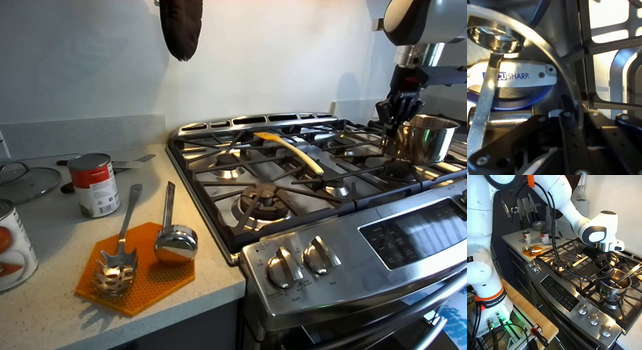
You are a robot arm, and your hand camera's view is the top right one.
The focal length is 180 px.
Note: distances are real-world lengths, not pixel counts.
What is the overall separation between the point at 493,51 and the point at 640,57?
223 mm

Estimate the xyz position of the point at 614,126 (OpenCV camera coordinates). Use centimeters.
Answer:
(3.5, 2.3, 11.0)

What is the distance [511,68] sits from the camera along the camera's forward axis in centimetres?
20.0

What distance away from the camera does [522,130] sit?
0.11m

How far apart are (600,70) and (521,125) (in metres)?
0.23

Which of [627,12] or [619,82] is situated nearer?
[627,12]

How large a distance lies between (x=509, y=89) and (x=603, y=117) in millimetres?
132

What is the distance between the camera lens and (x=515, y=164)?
87mm

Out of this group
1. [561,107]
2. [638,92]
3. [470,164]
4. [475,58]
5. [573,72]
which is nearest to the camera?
[470,164]

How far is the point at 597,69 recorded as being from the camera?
0.32 meters

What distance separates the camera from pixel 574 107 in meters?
0.14

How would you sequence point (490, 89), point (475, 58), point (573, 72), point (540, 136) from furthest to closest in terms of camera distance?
point (573, 72)
point (475, 58)
point (490, 89)
point (540, 136)

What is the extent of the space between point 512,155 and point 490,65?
0.13 metres

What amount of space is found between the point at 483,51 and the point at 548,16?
0.355 feet

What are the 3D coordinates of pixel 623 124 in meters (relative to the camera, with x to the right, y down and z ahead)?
(0.044, 0.024, 0.120)

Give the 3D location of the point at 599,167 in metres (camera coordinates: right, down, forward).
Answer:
(0.021, 0.037, 0.085)

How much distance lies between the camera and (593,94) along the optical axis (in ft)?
0.88

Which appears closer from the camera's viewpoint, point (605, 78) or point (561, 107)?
point (561, 107)

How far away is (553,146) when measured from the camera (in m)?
0.13

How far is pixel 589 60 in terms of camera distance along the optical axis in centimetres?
25.4

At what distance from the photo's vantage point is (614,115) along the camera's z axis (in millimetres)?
347

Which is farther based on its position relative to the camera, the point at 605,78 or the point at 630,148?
the point at 605,78
